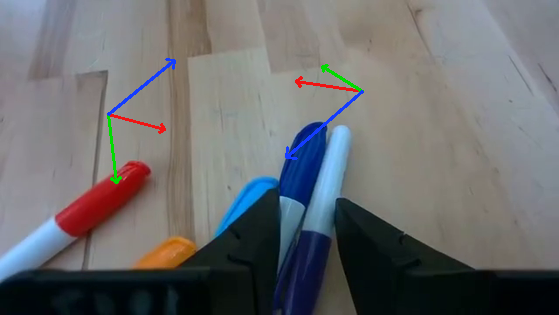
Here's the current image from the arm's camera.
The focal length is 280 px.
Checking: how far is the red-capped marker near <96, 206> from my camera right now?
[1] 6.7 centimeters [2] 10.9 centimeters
[2] 10.9 centimeters
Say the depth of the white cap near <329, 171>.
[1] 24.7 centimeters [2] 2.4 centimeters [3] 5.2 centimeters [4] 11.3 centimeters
[4] 11.3 centimeters
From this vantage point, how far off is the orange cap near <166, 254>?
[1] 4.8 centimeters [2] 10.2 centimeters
[2] 10.2 centimeters
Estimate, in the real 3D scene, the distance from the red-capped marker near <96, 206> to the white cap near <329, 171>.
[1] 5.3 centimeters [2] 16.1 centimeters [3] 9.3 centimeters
[3] 9.3 centimeters
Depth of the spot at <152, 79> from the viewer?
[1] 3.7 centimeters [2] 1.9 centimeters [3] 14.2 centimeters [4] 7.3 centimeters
[3] 14.2 centimeters
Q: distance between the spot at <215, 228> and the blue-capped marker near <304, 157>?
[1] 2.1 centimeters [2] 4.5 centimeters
[2] 4.5 centimeters
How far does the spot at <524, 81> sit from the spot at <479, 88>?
2.3 centimeters
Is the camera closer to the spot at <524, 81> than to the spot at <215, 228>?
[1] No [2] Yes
[1] No
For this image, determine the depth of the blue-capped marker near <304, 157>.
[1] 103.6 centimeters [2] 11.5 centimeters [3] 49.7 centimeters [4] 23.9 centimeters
[2] 11.5 centimeters
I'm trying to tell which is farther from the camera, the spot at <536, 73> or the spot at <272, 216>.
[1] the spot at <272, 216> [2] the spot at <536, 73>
[2] the spot at <536, 73>
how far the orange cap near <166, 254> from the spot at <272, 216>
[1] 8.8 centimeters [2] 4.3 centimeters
[2] 4.3 centimeters
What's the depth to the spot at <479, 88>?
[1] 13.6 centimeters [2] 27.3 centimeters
[1] 13.6 centimeters
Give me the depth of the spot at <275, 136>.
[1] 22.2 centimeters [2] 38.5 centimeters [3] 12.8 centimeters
[3] 12.8 centimeters
